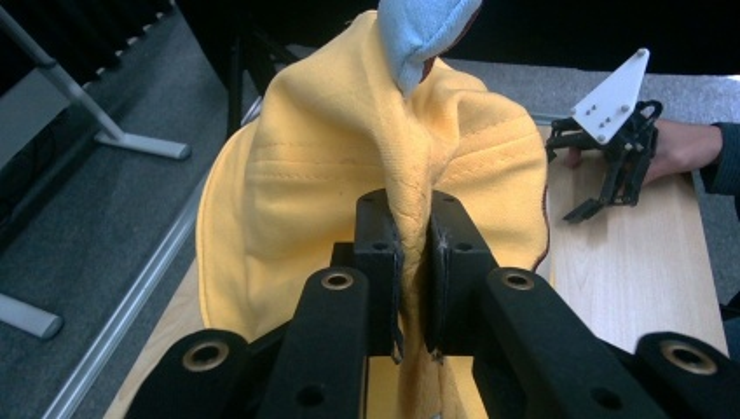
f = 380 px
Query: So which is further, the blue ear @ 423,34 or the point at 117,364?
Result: The point at 117,364.
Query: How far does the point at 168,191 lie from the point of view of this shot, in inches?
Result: Roughly 56.1 in.
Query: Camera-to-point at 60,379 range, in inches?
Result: Roughly 42.6 in.
